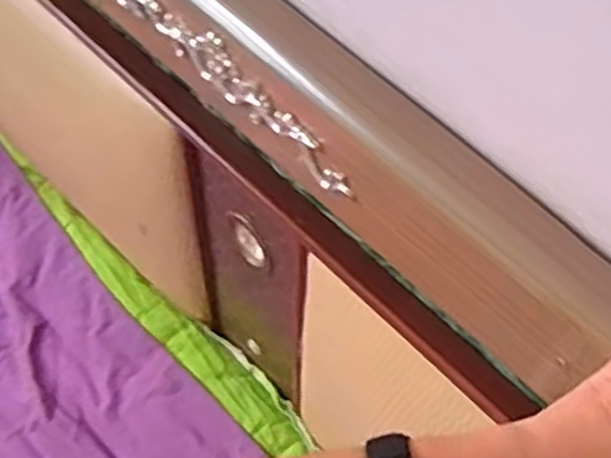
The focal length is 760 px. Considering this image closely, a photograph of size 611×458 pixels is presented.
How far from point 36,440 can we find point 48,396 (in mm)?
57

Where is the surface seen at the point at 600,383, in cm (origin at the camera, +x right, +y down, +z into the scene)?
(16.6, 8.7, 40.3)

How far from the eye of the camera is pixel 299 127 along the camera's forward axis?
0.578 m

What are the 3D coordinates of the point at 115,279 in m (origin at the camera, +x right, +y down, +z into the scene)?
(-0.248, 0.073, 1.114)

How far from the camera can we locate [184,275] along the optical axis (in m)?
1.053

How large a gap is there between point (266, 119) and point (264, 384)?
49.1 centimetres

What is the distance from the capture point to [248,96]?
23.78 inches

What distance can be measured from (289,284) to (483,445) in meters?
0.411

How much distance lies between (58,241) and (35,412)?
24.2 cm

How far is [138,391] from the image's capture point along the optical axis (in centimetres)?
104.1

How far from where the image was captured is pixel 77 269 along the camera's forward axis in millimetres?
1139

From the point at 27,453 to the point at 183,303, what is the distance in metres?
0.273

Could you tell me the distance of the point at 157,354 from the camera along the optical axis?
1059 mm

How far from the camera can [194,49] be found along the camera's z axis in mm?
650

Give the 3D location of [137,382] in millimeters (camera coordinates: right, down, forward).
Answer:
(-210, 202, 1051)

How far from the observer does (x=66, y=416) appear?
107.2 centimetres

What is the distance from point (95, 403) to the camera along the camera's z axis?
3.483 ft
